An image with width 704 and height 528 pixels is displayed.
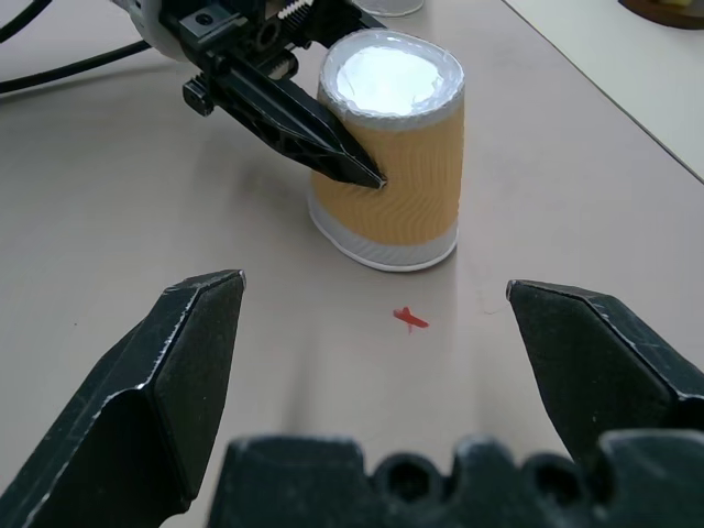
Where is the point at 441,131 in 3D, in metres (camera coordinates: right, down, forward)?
(0.037, -0.051, 0.169)

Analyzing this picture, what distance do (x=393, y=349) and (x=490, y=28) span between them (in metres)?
0.305

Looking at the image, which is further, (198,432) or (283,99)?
(283,99)

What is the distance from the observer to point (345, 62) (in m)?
0.174

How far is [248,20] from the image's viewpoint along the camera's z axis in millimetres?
172

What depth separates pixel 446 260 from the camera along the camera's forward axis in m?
0.218

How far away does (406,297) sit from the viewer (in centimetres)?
20.3

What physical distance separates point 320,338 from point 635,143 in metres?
0.253

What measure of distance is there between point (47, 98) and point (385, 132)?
0.214m

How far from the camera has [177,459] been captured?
0.063 meters

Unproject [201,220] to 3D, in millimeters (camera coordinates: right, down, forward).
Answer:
(-72, -21, 215)

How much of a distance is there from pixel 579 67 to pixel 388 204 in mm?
256

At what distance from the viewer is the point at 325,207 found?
0.671ft

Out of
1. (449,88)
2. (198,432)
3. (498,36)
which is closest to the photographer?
(198,432)

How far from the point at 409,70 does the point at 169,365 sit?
15.3 cm

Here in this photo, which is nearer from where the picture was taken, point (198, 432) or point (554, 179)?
point (198, 432)

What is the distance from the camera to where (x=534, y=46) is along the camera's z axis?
0.349 metres

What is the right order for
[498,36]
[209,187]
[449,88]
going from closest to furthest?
1. [449,88]
2. [209,187]
3. [498,36]

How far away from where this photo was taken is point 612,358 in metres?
0.068

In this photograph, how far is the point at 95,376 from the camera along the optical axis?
5.9 centimetres

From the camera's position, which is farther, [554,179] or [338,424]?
[554,179]

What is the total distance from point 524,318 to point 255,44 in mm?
156

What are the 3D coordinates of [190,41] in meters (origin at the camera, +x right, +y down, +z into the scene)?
(-0.059, -0.084, 0.165)
